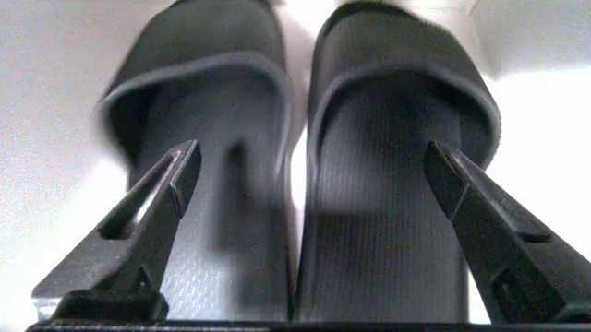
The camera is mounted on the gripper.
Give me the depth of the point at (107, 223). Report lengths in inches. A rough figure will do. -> about 3 inches
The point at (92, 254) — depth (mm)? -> about 72 millimetres
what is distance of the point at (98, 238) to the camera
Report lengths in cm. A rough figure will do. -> about 8 centimetres
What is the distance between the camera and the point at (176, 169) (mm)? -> about 106 millimetres
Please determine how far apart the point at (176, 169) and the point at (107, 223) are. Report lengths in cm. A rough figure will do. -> about 3 centimetres
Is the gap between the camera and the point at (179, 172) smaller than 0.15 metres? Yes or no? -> yes
